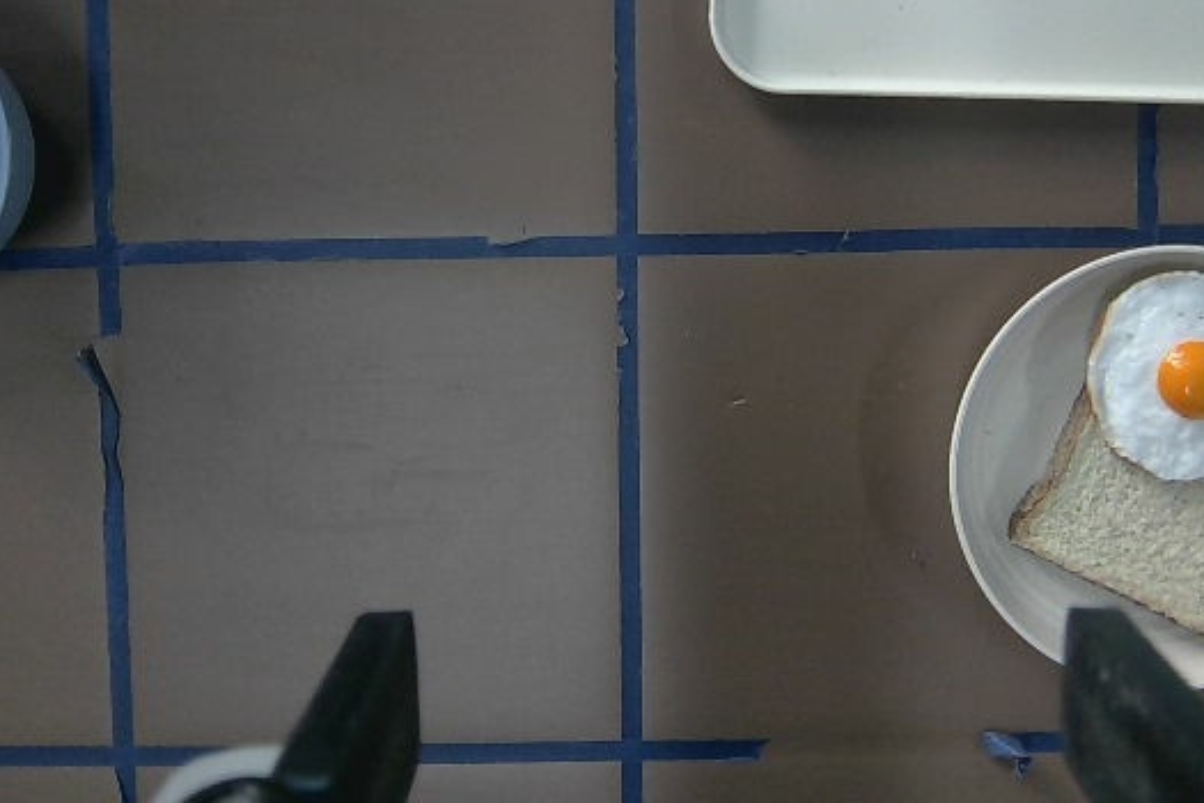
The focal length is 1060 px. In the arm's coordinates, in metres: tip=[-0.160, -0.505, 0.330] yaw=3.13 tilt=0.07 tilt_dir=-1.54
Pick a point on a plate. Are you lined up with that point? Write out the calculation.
Plate: pixel (1026, 379)
Spot straight below the gripper: (678, 354)
Offset right in the picture ≈ 0.160 m
Offset up in the picture ≈ -0.012 m
Picture right, in the arm's axes = (cos(yaw), sin(yaw)) = (cos(3.13), sin(3.13)) = (-1.000, 0.012)
Picture up, in the arm's axes = (-sin(yaw), cos(yaw)) = (-0.012, -1.000)
Move = offset right × picture right + offset up × picture up = 0.160 × (-1.000, 0.012) + (-0.012) × (-0.012, -1.000) = (-0.160, 0.014) m
New position = tip + move = (-0.160, -0.505) + (-0.160, 0.014) = (-0.320, -0.491) m
Distance to move = √((-0.160)² + 0.014²) = 0.161 m
Lined up (within 0.02 m)? 0.161 ≥ 0.02, so no
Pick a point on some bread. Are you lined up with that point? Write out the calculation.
Bread: pixel (1179, 549)
Spot straight below the gripper: (678, 354)
Offset right in the picture ≈ 0.226 m
Offset up in the picture ≈ -0.087 m
Picture right, in the arm's axes = (cos(yaw), sin(yaw)) = (cos(3.13), sin(3.13)) = (-1.000, 0.012)
Picture up, in the arm's axes = (-sin(yaw), cos(yaw)) = (-0.012, -1.000)
Move = offset right × picture right + offset up × picture up = 0.226 × (-1.000, 0.012) + (-0.087) × (-0.012, -1.000) = (-0.225, 0.090) m
New position = tip + move = (-0.160, -0.505) + (-0.225, 0.090) = (-0.385, -0.415) m
Distance to move = √((-0.225)² + 0.090²) = 0.242 m
Lined up (within 0.02 m)? 0.242 ≥ 0.02, so no
